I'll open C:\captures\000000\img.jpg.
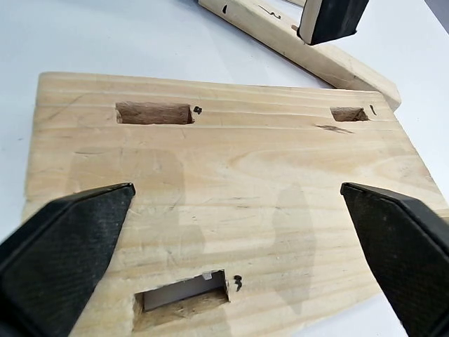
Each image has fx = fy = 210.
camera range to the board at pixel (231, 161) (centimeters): 12
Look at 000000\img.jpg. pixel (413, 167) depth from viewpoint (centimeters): 16
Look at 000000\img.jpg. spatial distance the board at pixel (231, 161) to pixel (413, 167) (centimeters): 14
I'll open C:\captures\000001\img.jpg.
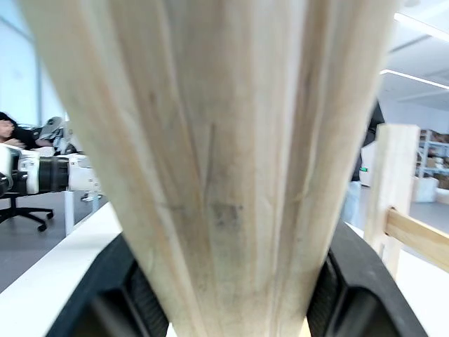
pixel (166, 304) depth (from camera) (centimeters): 6
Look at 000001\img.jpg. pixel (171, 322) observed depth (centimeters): 7
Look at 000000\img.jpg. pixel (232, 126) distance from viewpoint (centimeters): 13
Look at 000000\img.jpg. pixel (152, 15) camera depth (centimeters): 20
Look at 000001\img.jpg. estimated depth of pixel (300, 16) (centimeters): 3
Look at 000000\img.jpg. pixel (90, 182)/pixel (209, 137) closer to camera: pixel (90, 182)
